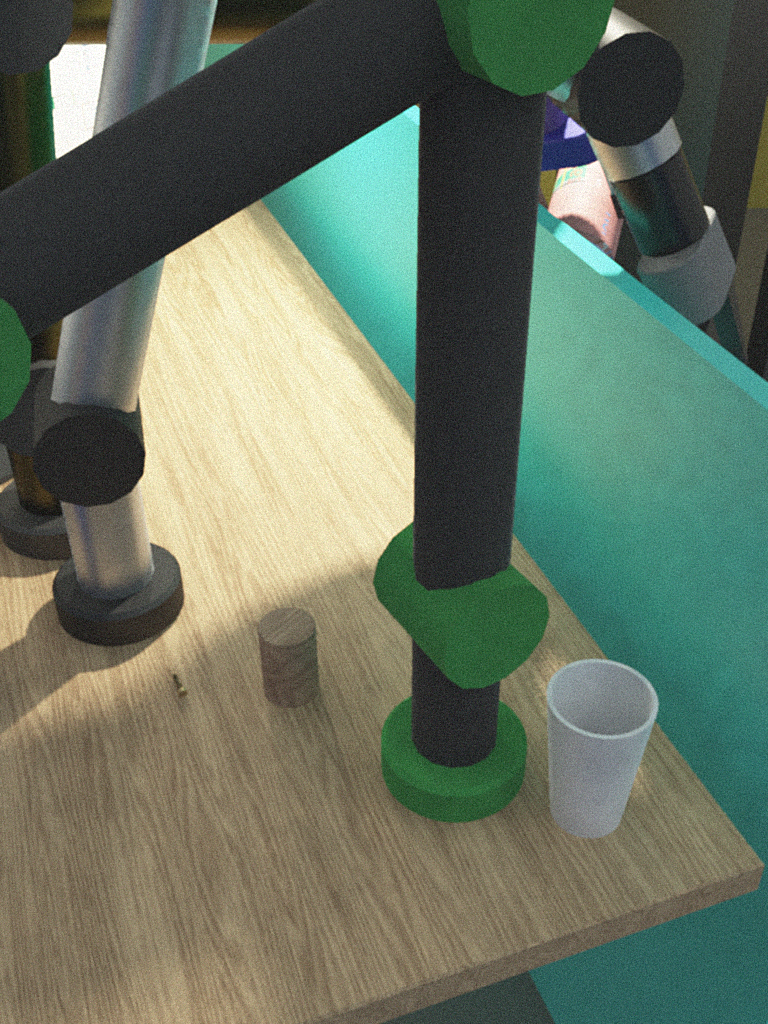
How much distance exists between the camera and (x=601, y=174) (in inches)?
43.44

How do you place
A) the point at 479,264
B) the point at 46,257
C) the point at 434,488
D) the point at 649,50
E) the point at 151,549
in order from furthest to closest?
the point at 151,549
the point at 649,50
the point at 434,488
the point at 479,264
the point at 46,257

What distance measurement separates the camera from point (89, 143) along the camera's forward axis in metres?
0.499

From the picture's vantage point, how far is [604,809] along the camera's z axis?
755 millimetres

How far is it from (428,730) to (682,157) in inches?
18.37

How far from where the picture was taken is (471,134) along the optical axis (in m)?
0.527

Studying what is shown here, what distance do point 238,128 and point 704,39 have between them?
1316 mm

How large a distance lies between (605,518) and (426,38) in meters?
0.539

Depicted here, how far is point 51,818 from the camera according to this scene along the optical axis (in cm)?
79.4

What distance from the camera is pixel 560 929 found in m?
0.721

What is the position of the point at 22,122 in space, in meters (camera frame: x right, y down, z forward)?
(-0.261, -0.281, 0.828)

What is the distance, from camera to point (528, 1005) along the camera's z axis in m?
1.382

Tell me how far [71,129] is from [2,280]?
717 mm

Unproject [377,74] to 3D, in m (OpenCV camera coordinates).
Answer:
(-0.003, -0.188, 0.492)

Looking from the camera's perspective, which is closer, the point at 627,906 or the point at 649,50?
the point at 627,906

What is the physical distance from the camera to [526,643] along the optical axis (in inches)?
28.36

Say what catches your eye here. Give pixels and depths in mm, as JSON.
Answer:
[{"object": "cylinder", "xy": [289, 657], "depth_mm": 844}]

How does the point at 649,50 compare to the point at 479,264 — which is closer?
the point at 479,264
